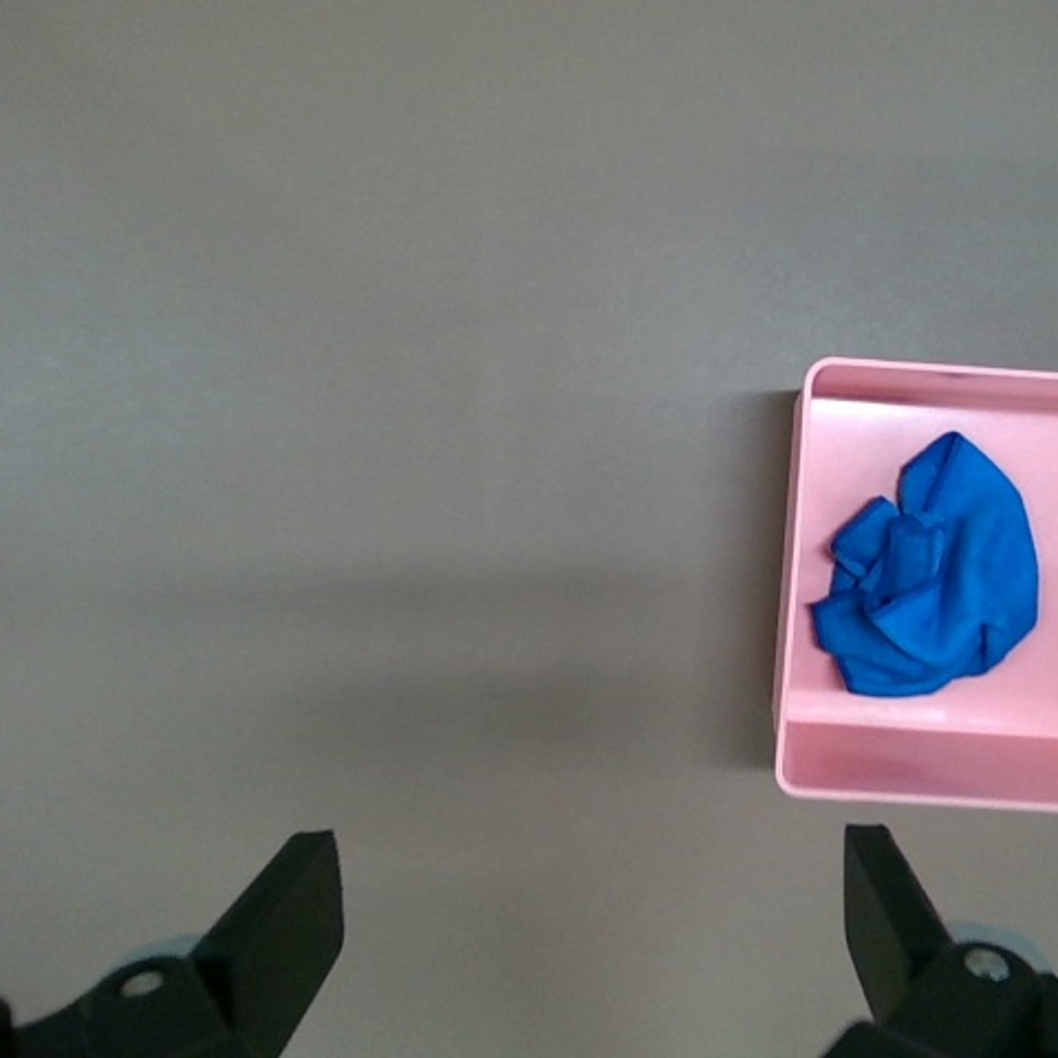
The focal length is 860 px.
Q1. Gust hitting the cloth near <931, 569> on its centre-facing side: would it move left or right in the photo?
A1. Right.

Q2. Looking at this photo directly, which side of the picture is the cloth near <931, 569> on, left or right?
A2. Right.

